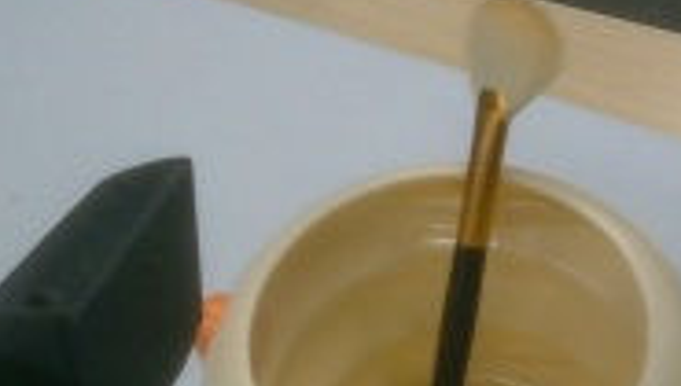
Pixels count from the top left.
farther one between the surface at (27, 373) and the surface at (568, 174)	the surface at (568, 174)
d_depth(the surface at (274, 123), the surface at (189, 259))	27.5 cm
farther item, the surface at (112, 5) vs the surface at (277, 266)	the surface at (112, 5)
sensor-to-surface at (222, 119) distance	38.0 cm
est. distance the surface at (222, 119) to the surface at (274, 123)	2.6 cm
